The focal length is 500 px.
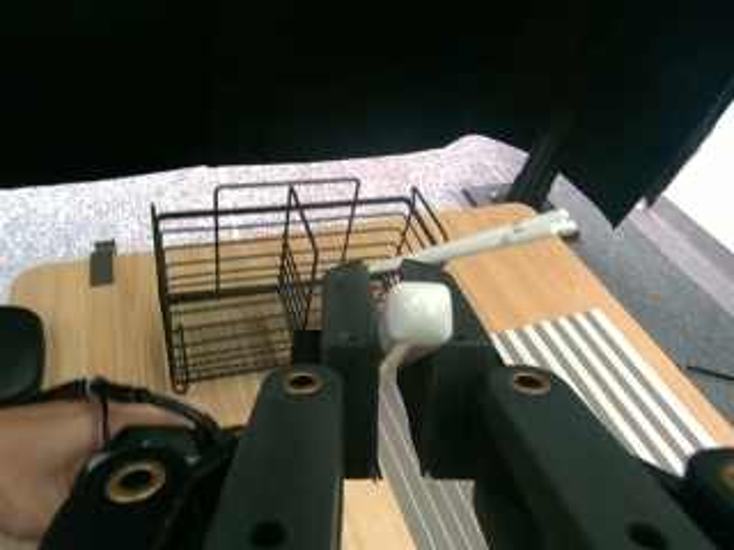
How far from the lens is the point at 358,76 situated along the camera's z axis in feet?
4.184

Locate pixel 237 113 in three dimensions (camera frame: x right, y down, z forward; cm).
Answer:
(-32.2, -40.1, 121.7)

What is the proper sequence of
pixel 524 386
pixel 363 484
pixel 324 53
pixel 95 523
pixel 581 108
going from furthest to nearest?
1. pixel 581 108
2. pixel 324 53
3. pixel 363 484
4. pixel 524 386
5. pixel 95 523

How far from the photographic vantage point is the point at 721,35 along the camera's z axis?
1.131 meters

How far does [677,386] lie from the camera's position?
501 mm

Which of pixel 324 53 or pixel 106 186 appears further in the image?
pixel 106 186

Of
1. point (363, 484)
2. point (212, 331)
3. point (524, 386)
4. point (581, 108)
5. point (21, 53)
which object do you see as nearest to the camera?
point (524, 386)

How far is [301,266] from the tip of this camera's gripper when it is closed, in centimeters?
41.3

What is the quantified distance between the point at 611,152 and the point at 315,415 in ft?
5.129

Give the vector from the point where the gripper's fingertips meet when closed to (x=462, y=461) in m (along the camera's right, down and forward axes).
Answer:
(0.013, 0.024, -0.031)

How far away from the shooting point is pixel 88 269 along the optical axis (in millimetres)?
464

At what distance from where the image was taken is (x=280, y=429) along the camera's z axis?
61 millimetres

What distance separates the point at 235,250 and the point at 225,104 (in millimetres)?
803

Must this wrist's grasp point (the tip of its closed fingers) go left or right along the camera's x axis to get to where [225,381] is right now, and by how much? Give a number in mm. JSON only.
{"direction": "left", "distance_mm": 121}

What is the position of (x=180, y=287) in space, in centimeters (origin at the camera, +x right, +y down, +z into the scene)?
(-18.0, 1.2, 46.9)

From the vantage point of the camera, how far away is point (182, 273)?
0.482 meters

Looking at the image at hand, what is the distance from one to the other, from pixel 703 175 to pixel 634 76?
2.148 feet

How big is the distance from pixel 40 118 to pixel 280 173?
0.749 m

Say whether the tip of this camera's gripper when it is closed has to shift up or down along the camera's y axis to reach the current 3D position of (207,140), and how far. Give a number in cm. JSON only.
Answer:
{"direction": "up", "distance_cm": 34.7}

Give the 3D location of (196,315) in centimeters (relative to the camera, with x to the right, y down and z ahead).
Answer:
(-15.7, 3.7, 44.8)

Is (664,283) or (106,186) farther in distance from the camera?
(664,283)

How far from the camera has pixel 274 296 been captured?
0.481 m

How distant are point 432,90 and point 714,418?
1135 mm

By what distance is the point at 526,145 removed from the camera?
1623mm

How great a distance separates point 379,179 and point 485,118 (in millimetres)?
394

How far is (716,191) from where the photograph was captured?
1706 millimetres

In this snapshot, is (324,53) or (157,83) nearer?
(157,83)
